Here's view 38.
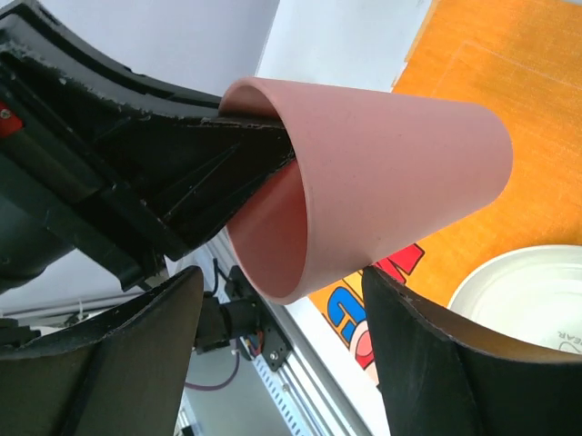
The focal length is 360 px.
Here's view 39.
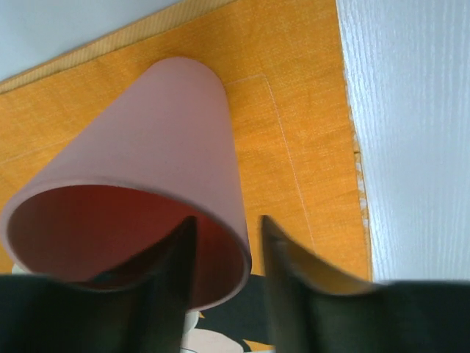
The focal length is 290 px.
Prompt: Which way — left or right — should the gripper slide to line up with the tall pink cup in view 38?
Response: right

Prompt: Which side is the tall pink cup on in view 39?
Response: left

